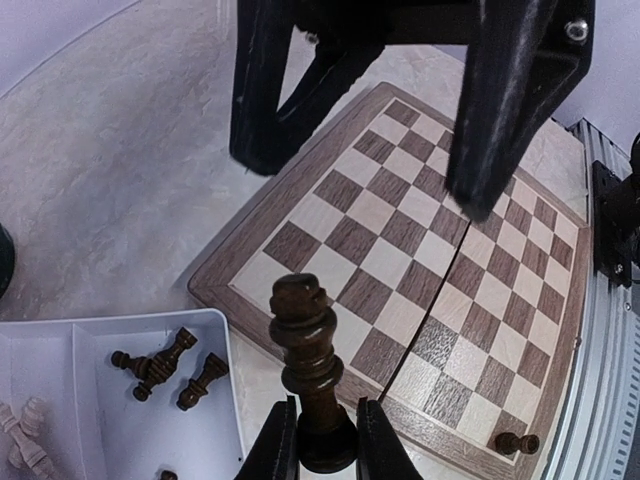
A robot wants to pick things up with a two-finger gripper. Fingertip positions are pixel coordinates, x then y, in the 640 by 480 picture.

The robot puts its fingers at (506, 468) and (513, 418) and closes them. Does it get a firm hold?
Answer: Yes

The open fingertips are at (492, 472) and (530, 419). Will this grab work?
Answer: Yes

